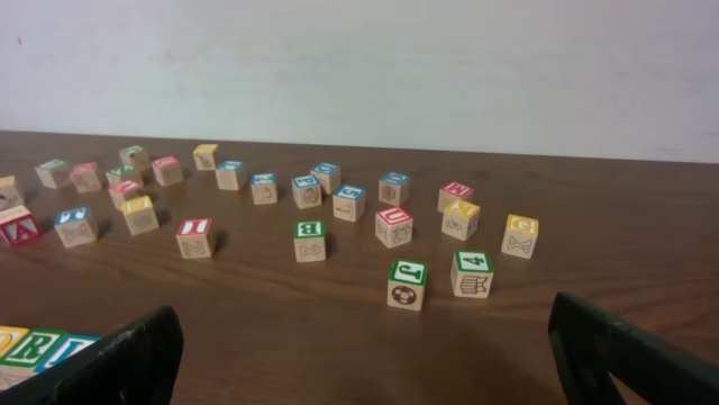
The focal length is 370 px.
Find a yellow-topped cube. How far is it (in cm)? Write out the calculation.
Position in the image: (522, 226)
Edges: (516, 256), (525, 217)
Apparent span = sqrt((525 - 516)**2 + (256 - 217)**2) = 40 px
Real span ~ 4.1 cm
Depth = focal length * real span / apparent span = 370 * 4.1 / 40 = 37.9 cm
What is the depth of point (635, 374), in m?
0.07
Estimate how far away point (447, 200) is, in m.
0.43
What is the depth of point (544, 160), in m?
0.58
